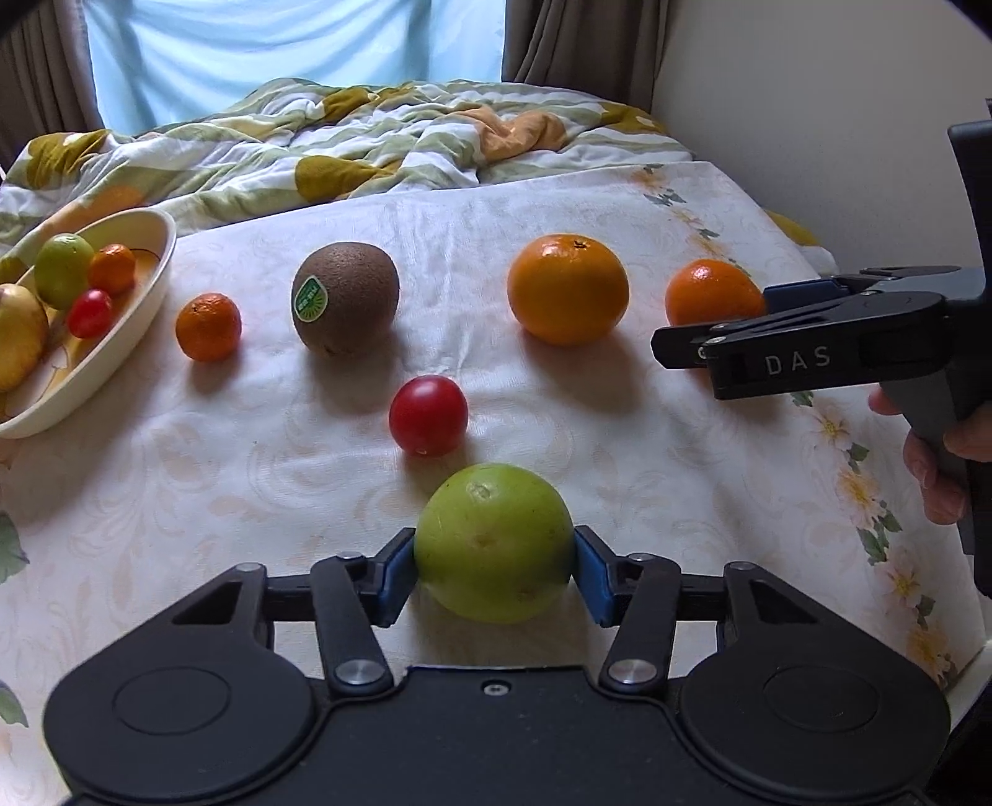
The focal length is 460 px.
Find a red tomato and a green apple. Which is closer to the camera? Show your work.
Red tomato: pixel (428, 414), depth ~ 16.8 cm
Green apple: pixel (493, 543), depth ~ 11.7 cm
Depths: 11.7 < 16.8
Closer to the camera: green apple
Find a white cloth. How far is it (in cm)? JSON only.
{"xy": [186, 496], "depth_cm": 16.3}
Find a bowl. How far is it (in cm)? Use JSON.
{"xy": [101, 353], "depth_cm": 16.1}
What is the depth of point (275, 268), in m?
0.240
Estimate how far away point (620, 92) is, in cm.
108.0
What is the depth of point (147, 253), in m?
0.237
